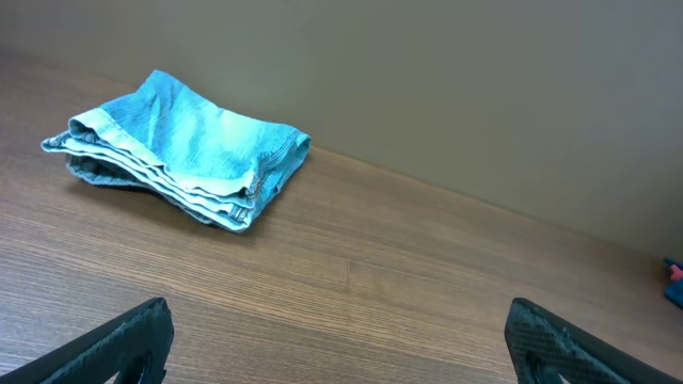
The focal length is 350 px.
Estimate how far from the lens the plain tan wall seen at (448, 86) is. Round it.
22 in.
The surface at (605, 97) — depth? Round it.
22 in.
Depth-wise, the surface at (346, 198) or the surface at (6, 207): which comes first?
The surface at (6, 207).
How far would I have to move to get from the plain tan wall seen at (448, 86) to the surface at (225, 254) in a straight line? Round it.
17 in.
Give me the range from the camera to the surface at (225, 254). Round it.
13 in.
